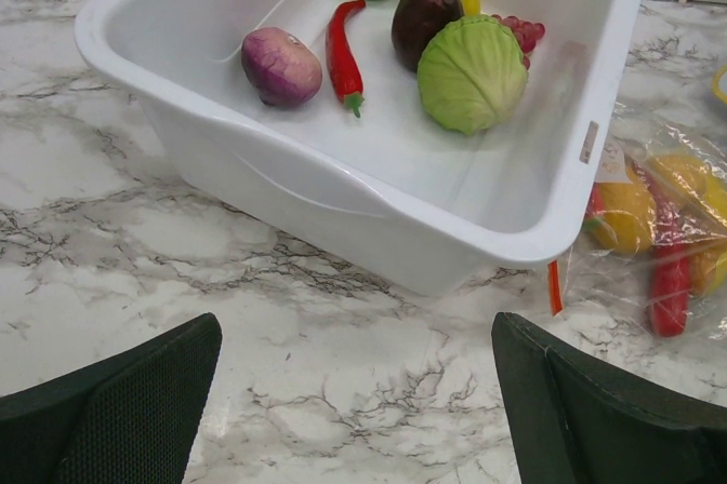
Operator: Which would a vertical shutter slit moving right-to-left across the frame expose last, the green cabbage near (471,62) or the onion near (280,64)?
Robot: the onion
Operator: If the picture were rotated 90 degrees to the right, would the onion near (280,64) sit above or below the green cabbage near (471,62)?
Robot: above
